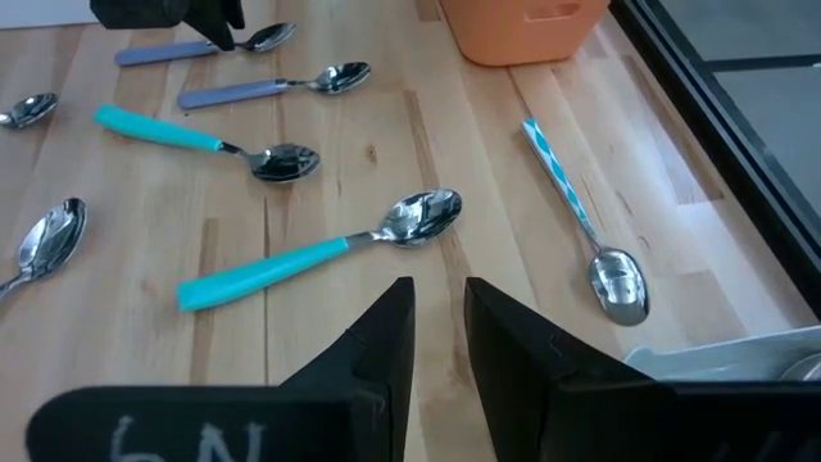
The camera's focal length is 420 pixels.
From the viewpoint of someone looking out from the camera, is the teal handle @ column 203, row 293 on their left or right? -> left
Which side of the teal handle is its far side from the gripper, left or right, as the camera sees it? -> left
